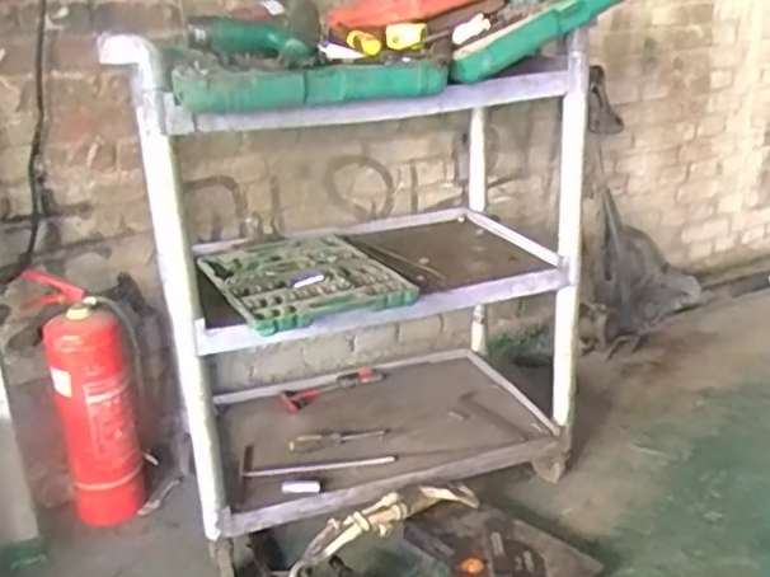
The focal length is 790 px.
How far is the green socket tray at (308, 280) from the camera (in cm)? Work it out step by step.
Opposite edges: (197, 259), (419, 294)
Actual span ≈ 39.2 cm
Span in the image = √((419 - 197)² + (294 - 259)²) = 225 px
Depth = focal length · actual span / span in the image = 790 · 39.2 / 225 = 137.6 cm
